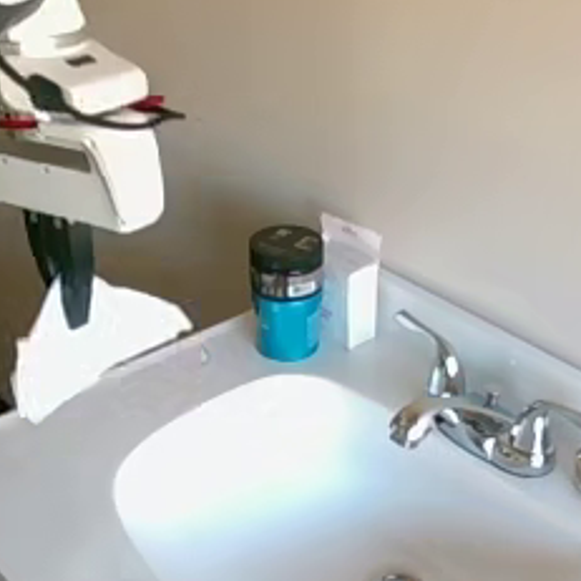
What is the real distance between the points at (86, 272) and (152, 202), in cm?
10.9
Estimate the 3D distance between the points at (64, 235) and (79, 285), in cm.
4.5
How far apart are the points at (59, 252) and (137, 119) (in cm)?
13.0
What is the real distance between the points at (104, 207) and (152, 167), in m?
0.04
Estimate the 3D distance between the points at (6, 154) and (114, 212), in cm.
11.2
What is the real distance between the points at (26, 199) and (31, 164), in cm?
3.1
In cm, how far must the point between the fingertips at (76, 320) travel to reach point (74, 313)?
1.8
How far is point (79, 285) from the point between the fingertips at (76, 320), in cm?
3.7
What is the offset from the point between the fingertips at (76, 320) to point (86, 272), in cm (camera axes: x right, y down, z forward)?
1.4, -3.5, -2.4
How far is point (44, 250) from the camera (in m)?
0.75
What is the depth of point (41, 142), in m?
0.69
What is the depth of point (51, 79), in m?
0.64
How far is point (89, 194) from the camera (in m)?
0.68
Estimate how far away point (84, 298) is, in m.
0.77
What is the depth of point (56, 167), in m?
0.69
